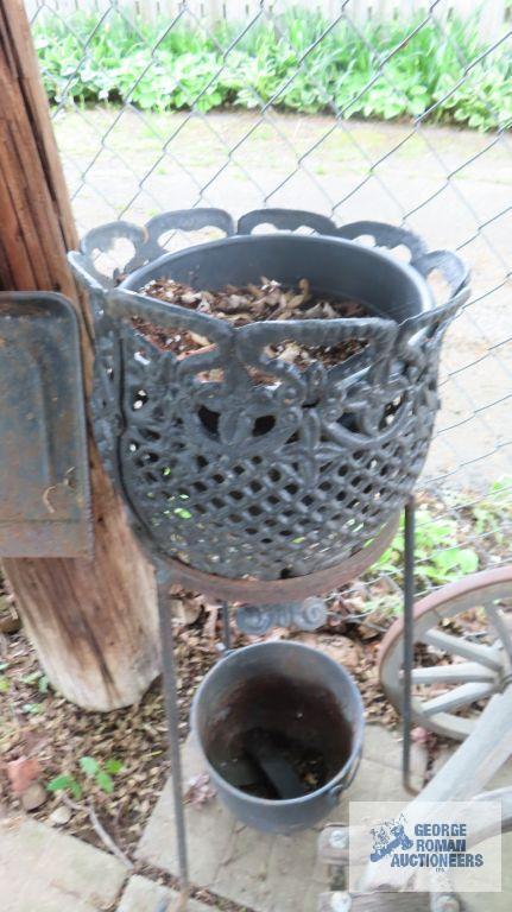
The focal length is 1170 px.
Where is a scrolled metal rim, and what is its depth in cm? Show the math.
Location: (247, 226)
Endpoints: (83, 236), (465, 265)
Apparent span = √((465 − 83)² + (265 − 236)²) = 383 px
Physical span ≈ 38.9 cm
Depth = focal length × physical span ÷ apparent span = 1170 × 38.9 ÷ 383 = 118.8 cm
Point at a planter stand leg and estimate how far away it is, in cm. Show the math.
Location: (174, 726)
Endpoints: (162, 567), (185, 906)
Apparent span = √((185 − 162)² + (906 − 567)²) = 340 px
Physical span ≈ 34.7 cm
Depth = focal length × physical span ÷ apparent span = 1170 × 34.7 ÷ 340 = 119.4 cm
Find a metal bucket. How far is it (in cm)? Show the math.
Location: (279, 733)
Endpoints: (267, 643), (291, 830)
Apparent span = √((291 − 267)² + (830 − 643)²) = 189 px
Physical span ≈ 23.1 cm
Depth = focal length × physical span ÷ apparent span = 1170 × 23.1 ÷ 189 = 143.0 cm
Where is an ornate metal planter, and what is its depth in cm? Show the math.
Location: (284, 424)
Endpoints: (202, 588), (327, 221)
Apparent span = √((327 − 202)² + (588 − 221)²) = 388 px
Physical span ≈ 33.7 cm
Depth = focal length × physical span ÷ apparent span = 1170 × 33.7 ÷ 388 = 101.6 cm
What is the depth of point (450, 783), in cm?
129.3
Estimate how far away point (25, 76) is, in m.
1.108
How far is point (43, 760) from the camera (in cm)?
148.0
